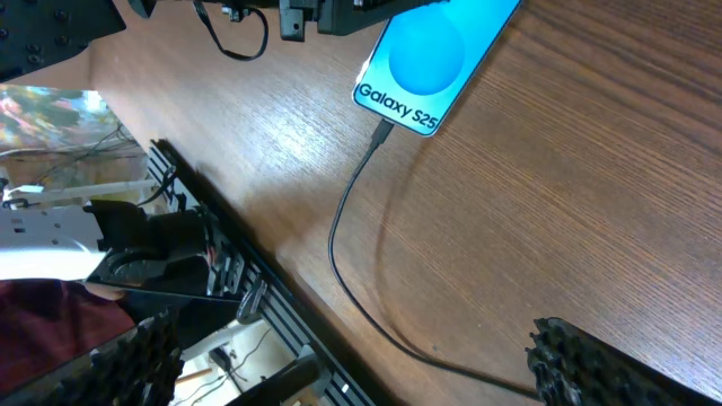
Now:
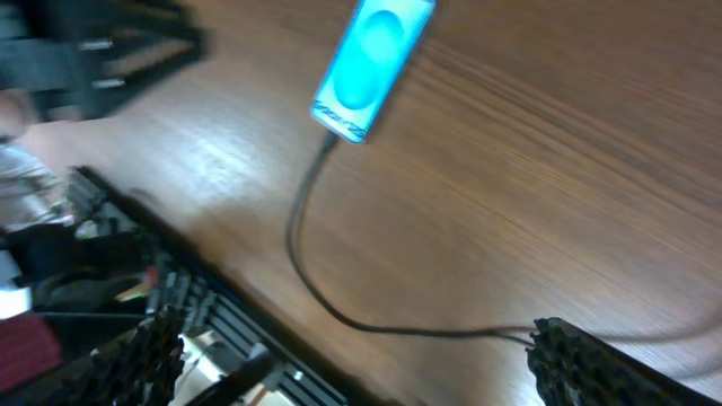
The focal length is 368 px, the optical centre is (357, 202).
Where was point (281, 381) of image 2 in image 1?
[328, 389]
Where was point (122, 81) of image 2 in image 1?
moved
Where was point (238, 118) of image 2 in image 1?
[295, 96]
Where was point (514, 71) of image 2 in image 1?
[677, 30]
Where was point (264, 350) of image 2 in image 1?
[311, 353]
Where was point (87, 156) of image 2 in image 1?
[163, 129]
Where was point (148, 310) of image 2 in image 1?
[208, 292]
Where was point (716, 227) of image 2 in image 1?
out of view
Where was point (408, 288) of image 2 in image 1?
[479, 318]
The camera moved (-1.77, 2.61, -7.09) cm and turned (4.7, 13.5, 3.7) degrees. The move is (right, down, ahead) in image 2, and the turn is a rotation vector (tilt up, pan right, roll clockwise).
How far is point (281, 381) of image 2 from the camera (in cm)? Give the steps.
In image 1: (328, 389)
Lens distortion: small
With the camera's turn undone = (328, 389) rotated by (-4.7, -13.5, -3.7) degrees = (248, 443)
Parallax in y = 443 - 381 = 62 px
Pixels from centre = 443 - 202 = 241 px
Depth = (focal length × move down - pixels from centre × move ahead) / parallax = (368 × 2.61 - 241 × (-7.09)) / 62 = (960.48 - (-1708.69)) / 62 = 2669.17 / 62 = 43.1 cm
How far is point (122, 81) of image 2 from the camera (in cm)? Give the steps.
In image 1: it moved, so can't triangulate
Depth ≈ 21.0 cm
